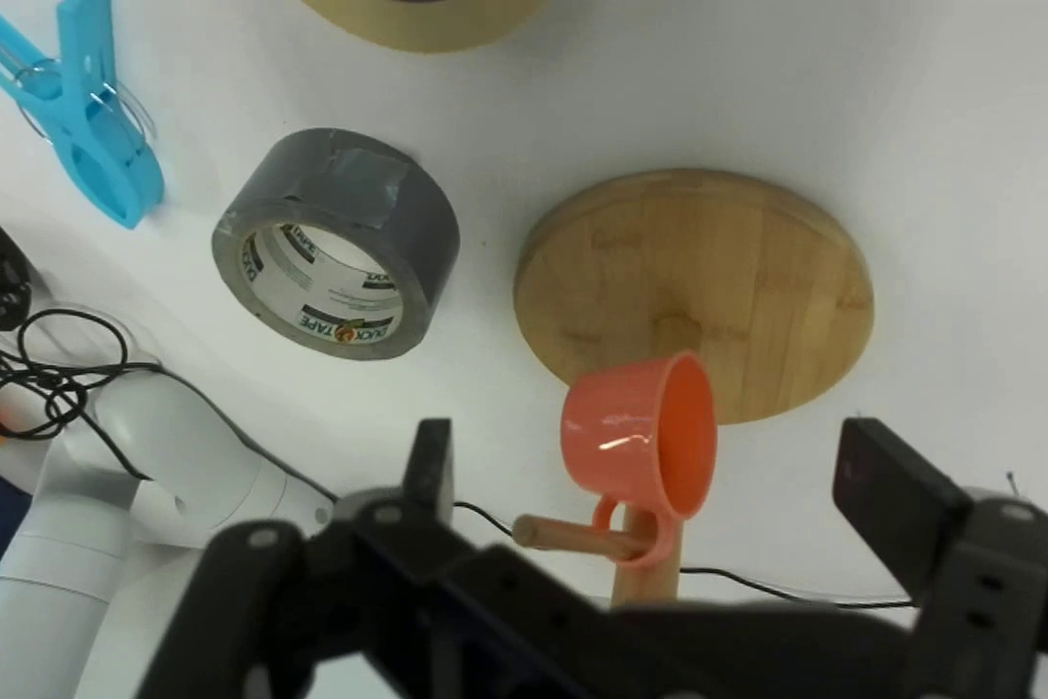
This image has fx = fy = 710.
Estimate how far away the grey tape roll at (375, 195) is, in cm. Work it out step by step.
Physical span ≈ 9.3 cm
Opposite edges: (239, 192), (441, 293)
Span in the image = √((441 - 239)² + (293 - 192)²) = 226 px
Depth = focal length × physical span / span in the image = 710 × 9.3 / 226 = 29.2 cm
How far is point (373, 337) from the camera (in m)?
0.338
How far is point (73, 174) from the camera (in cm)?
33.6
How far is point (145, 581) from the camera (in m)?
0.837
